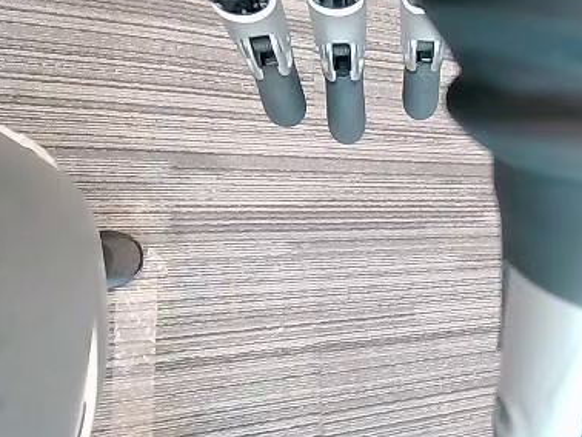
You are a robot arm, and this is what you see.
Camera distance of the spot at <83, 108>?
525 millimetres.
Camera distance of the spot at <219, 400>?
535 millimetres.
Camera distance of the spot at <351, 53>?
135 millimetres.
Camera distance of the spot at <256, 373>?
544 millimetres.
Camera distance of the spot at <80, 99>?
525 millimetres.
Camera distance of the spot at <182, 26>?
550 millimetres.
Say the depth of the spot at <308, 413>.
552 millimetres.
